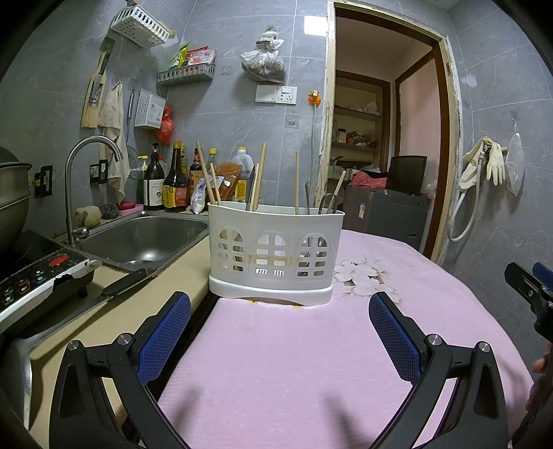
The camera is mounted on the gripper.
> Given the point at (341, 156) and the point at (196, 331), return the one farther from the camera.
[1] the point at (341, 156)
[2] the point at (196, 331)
1
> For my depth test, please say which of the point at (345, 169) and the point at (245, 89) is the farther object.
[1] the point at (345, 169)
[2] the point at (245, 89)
1
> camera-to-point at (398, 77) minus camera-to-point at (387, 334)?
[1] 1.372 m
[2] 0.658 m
1
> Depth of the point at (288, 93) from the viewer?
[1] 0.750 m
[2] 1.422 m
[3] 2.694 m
1
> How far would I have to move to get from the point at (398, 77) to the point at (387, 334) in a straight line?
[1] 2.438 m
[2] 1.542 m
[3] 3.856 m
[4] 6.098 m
1
